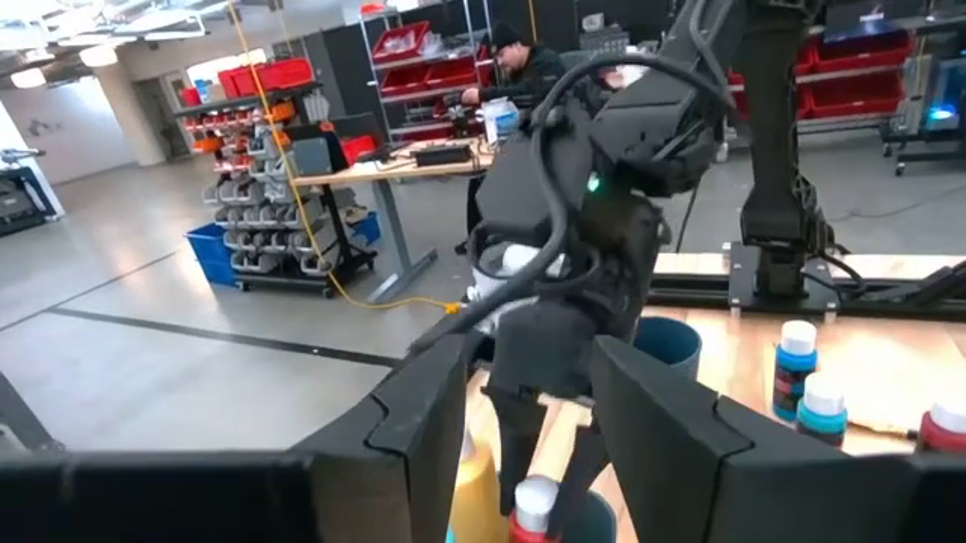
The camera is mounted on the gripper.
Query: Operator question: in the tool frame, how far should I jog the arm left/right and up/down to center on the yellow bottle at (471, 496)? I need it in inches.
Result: left: 0.8 in and down: 7.4 in
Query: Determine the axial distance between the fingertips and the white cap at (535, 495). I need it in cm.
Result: 13.1 cm
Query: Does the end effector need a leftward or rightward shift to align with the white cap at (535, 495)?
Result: right
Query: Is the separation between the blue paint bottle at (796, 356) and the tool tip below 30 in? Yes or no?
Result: yes
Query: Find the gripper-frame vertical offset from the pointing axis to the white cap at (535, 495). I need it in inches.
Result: down: 6.5 in
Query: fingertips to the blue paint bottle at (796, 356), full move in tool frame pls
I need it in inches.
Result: right: 10.8 in, down: 6.6 in and forward: 11.8 in
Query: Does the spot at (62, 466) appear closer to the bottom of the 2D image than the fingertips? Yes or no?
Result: yes
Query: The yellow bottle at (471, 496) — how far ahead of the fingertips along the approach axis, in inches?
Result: 6.0 in
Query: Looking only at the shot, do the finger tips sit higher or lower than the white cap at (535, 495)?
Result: higher
